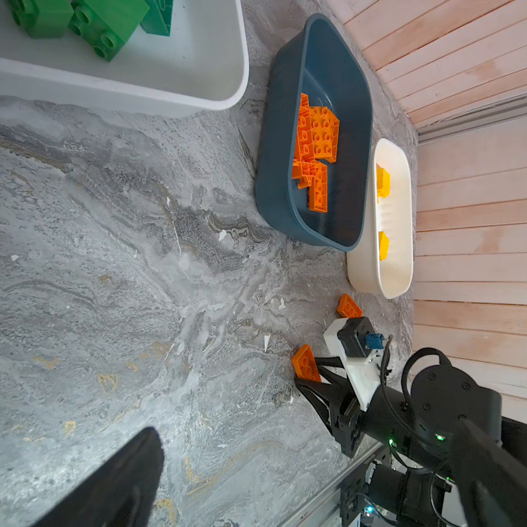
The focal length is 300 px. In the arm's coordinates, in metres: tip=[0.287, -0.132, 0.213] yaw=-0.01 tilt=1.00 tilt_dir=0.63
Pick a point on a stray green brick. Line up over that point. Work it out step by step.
Stray green brick: at (43, 17)
Spot straight below the gripper: (89, 359)
Error right in the image: about -0.041 m
Error up in the image: about 0.199 m
Image right, in the arm's axes = (cos(yaw), sin(yaw)) = (cos(-0.01), sin(-0.01)) = (1.000, -0.010)
Image up, in the arm's axes = (-sin(yaw), cos(yaw)) = (0.010, 1.000)
Move = error right * image right + error up * image up = -0.041 * (1.000, -0.010) + 0.199 * (0.010, 1.000) = (-0.039, 0.199) m
Goal = tip + move = (0.287, -0.132) + (-0.039, 0.199) = (0.248, 0.067) m
Distance to move = sqrt((-0.039)^2 + 0.199^2) = 0.203 m
Already lined up (within 0.02 m)? 0.203 >= 0.02, so no
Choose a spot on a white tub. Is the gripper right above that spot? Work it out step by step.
White tub: at (175, 75)
Spot straight below the gripper: (89, 359)
Error right in the image: about 0.053 m
Error up in the image: about 0.229 m
Image right, in the arm's axes = (cos(yaw), sin(yaw)) = (cos(-0.01), sin(-0.01)) = (1.000, -0.010)
Image up, in the arm's axes = (-sin(yaw), cos(yaw)) = (0.010, 1.000)
Move = error right * image right + error up * image up = 0.053 * (1.000, -0.010) + 0.229 * (0.010, 1.000) = (0.055, 0.228) m
Goal = tip + move = (0.287, -0.132) + (0.055, 0.228) = (0.342, 0.096) m
Distance to move = sqrt(0.055^2 + 0.228^2) = 0.235 m
Lined up (within 0.02 m)? 0.235 >= 0.02, so no
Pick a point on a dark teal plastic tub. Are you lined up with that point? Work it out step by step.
Dark teal plastic tub: at (315, 64)
Spot straight below the gripper: (89, 359)
Error right in the image: about 0.236 m
Error up in the image: about 0.334 m
Image right, in the arm's axes = (cos(yaw), sin(yaw)) = (cos(-0.01), sin(-0.01)) = (1.000, -0.010)
Image up, in the arm's axes = (-sin(yaw), cos(yaw)) = (0.010, 1.000)
Move = error right * image right + error up * image up = 0.236 * (1.000, -0.010) + 0.334 * (0.010, 1.000) = (0.239, 0.332) m
Goal = tip + move = (0.287, -0.132) + (0.239, 0.332) = (0.526, 0.200) m
Distance to move = sqrt(0.239^2 + 0.332^2) = 0.409 m
Lined up (within 0.02 m)? 0.409 >= 0.02, so no
